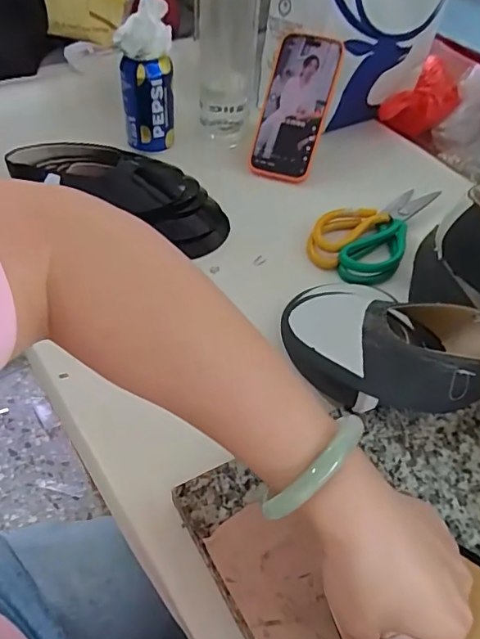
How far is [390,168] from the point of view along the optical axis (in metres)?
0.704

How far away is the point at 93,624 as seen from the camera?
0.394m

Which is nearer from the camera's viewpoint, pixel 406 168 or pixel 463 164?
pixel 406 168

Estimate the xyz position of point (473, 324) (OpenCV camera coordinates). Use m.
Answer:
(0.196, 0.010, 0.426)

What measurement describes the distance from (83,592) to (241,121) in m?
0.666

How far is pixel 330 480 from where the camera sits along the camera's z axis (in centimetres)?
21.2

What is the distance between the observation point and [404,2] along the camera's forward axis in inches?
26.62

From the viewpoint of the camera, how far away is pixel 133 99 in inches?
25.96

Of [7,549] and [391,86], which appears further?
[391,86]

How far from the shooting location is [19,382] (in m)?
1.259

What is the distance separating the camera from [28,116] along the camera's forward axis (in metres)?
0.716

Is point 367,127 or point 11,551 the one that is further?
point 367,127

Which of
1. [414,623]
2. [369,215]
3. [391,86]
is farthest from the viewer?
[391,86]

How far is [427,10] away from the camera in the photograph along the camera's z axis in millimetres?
694

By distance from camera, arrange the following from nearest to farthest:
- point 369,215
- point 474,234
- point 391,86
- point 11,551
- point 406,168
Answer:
1. point 11,551
2. point 474,234
3. point 369,215
4. point 406,168
5. point 391,86

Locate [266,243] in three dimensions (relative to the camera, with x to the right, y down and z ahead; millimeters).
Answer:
(28, -81, 589)

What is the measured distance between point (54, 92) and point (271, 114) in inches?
11.76

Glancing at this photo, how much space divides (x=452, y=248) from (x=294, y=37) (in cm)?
37.1

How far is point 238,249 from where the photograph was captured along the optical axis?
0.581 meters

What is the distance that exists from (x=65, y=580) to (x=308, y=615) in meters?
0.240

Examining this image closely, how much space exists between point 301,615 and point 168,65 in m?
0.617

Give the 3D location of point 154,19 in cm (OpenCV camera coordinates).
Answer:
(-10.1, -32.9, 61.0)

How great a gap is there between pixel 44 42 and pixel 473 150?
0.646 m
